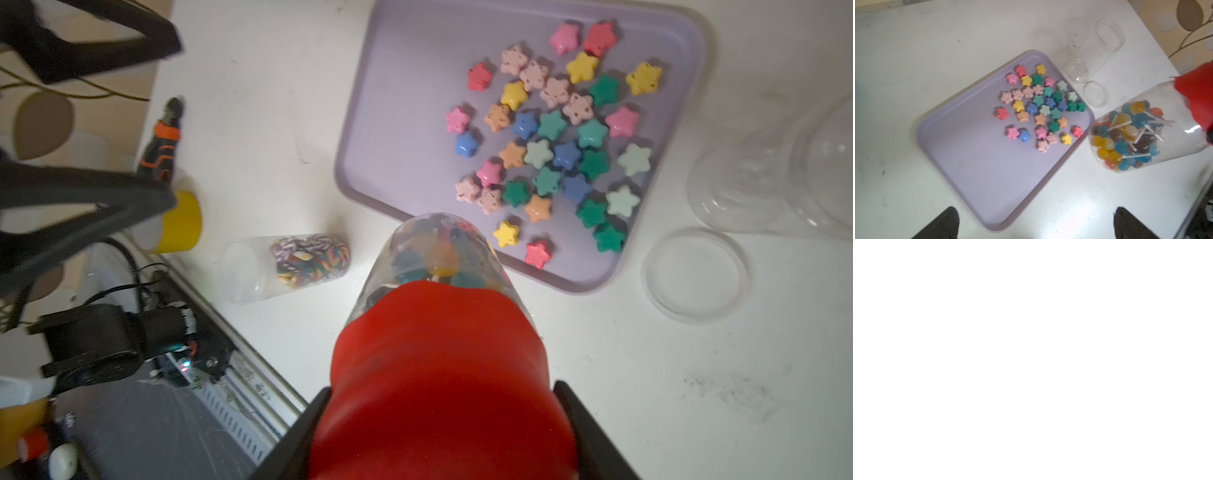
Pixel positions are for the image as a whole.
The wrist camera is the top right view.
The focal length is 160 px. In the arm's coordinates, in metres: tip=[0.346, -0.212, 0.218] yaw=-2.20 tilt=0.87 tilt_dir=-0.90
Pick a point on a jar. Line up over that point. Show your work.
Jar: pixel (1172, 138)
Where the gripper would land: (1002, 198)
Gap right in the image ≈ 0.152 m
Gap up in the image ≈ 0.062 m
Image right, in the arm's axes = (cos(yaw), sin(yaw)) = (cos(-2.20), sin(-2.20)) = (-0.589, -0.808)
Image up, in the arm's axes = (-sin(yaw), cos(yaw)) = (0.808, -0.589)
Move = gap right × image right + gap up × image up = 0.152 × (-0.589, -0.808) + 0.062 × (0.808, -0.589) = (-0.039, -0.159) m
Goal = tip + move = (0.346, -0.212) + (-0.039, -0.159) = (0.307, -0.371) m
Distance to move = √((-0.039)² + (-0.159)²) = 0.164 m
Lined up before the move (within 0.02 m)? 0.164 ≥ 0.02, so no
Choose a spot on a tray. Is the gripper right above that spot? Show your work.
Tray: pixel (964, 161)
Where the gripper would land: (1002, 198)
Gap right in the image ≈ -0.071 m
Gap up in the image ≈ 0.056 m
Image right, in the arm's axes = (cos(yaw), sin(yaw)) = (cos(-2.20), sin(-2.20)) = (-0.589, -0.808)
Image up, in the arm's axes = (-sin(yaw), cos(yaw)) = (0.808, -0.589)
Move = gap right × image right + gap up × image up = -0.071 × (-0.589, -0.808) + 0.056 × (0.808, -0.589) = (0.087, 0.024) m
Goal = tip + move = (0.346, -0.212) + (0.087, 0.024) = (0.433, -0.188) m
Distance to move = √(0.087² + 0.024²) = 0.090 m
Lined up (within 0.02 m)? 0.090 ≥ 0.02, so no
